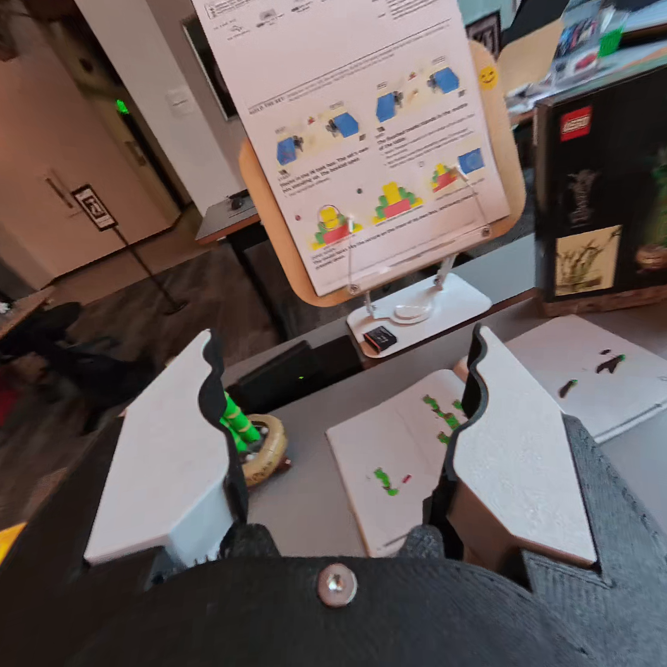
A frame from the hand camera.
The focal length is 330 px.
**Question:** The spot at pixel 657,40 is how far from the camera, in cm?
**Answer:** 172.9 centimeters

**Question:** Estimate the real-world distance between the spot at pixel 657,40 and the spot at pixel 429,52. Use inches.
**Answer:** 92.0 inches

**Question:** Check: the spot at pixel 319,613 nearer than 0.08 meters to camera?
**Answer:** yes

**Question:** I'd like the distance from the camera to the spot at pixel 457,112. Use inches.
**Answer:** 16.8 inches

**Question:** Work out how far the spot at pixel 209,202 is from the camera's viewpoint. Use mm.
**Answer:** 4312 millimeters

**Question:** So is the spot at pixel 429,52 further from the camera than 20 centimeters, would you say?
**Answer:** yes

